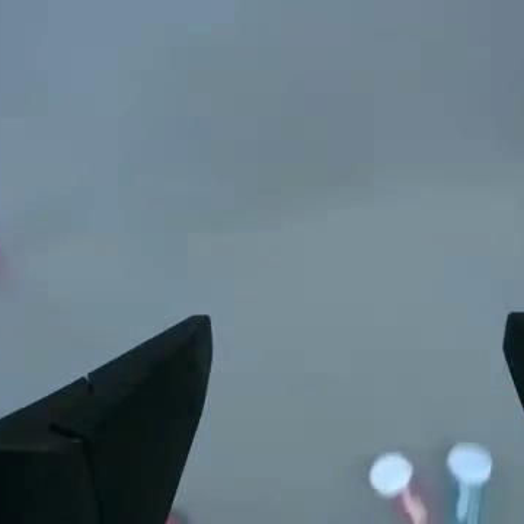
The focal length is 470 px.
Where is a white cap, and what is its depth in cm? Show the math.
Position in the image: (390, 472)
Opposite edges: (374, 489), (405, 458)
Size in the image = sqrt((405 - 374)^2 + (489 - 458)^2) = 44 px
Physical size: about 2.8 cm
Depth = focal length * physical size / size in the image = 470 * 2.8 / 44 = 29.9 cm
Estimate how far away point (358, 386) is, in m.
0.294
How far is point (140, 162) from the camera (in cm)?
25.2
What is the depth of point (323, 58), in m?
0.235
